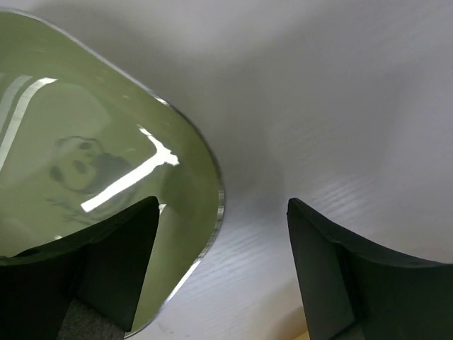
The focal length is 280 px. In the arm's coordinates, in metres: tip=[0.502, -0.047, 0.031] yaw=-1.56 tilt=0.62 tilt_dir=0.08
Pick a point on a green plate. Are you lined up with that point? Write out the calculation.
Green plate: pixel (93, 144)
Where the gripper would land if lowered vertically: (223, 197)
Offset right in the image ≈ -0.072 m
Offset up in the image ≈ 0.030 m
Image right, in the arm's axes = (cos(yaw), sin(yaw)) = (cos(-1.56), sin(-1.56)) = (0.011, -1.000)
Image up, in the arm's axes = (-sin(yaw), cos(yaw)) = (1.000, 0.011)
Move = offset right * image right + offset up * image up = -0.072 * (0.011, -1.000) + 0.030 * (1.000, 0.011) = (0.029, 0.072) m
Goal = tip + move = (0.502, -0.047) + (0.029, 0.072) = (0.531, 0.025) m
Length of the move = sqrt(0.029^2 + 0.072^2) = 0.078 m
Lined up (within 0.02 m)? 0.078 >= 0.02, so no
